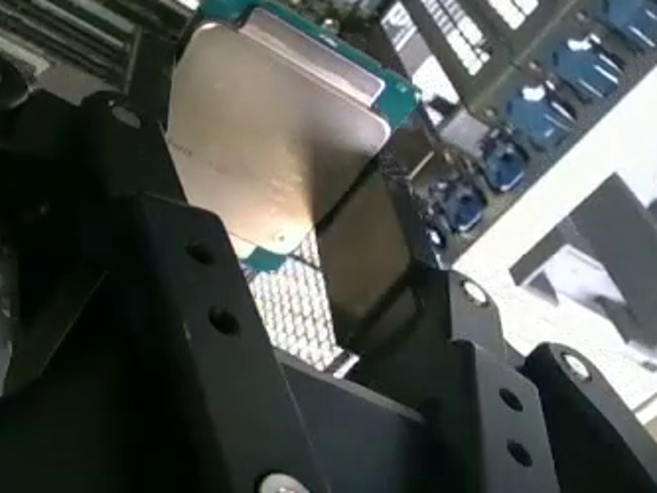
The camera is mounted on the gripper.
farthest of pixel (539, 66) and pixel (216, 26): pixel (539, 66)
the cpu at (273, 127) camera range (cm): 14.4
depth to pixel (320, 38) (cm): 13.6
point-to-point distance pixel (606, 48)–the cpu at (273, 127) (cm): 14.0
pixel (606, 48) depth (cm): 24.0
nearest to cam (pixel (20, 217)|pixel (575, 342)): pixel (20, 217)
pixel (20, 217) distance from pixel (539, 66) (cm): 19.4
